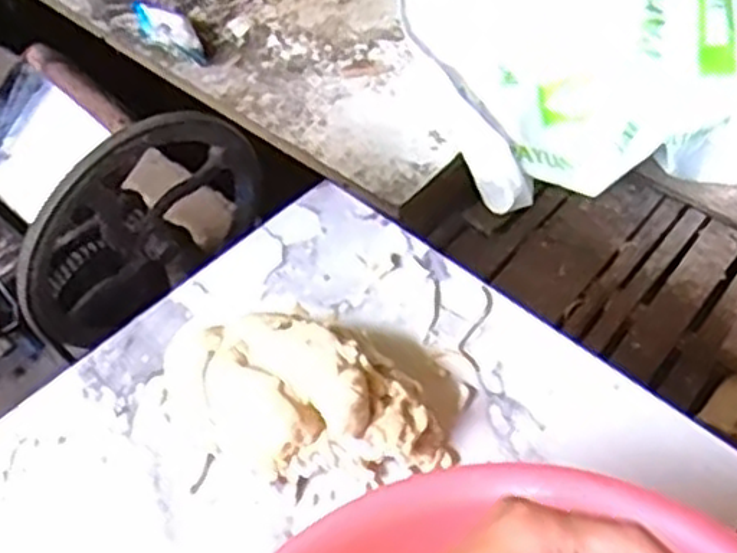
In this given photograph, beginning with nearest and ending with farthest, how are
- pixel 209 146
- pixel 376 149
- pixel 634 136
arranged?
pixel 209 146 → pixel 634 136 → pixel 376 149

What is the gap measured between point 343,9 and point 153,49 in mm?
303

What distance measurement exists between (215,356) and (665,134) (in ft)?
2.210

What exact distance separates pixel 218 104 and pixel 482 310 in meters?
0.659

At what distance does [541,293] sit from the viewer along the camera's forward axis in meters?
1.290

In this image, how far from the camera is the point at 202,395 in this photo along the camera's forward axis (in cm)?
74.0

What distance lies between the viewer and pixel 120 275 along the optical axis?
869 mm

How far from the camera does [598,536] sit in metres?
0.357

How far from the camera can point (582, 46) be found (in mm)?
1167

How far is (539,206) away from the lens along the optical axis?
1.388 meters

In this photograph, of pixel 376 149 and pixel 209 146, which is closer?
pixel 209 146

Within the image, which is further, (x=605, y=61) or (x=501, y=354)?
(x=605, y=61)

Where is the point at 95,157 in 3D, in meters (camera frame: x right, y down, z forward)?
(-0.224, -0.098, 0.755)

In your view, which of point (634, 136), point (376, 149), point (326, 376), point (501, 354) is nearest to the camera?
point (326, 376)

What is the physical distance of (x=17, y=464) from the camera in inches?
28.57

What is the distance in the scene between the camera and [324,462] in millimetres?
694

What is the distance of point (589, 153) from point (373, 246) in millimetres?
431

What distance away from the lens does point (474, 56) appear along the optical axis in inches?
47.64

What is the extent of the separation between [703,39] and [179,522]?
83.0 cm

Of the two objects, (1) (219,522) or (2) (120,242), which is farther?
(2) (120,242)

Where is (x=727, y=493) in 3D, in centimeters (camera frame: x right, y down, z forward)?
(27.6, 16.7, 68.7)

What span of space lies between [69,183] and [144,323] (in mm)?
138

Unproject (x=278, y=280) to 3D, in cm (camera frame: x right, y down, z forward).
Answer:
(-8.2, 0.3, 83.6)
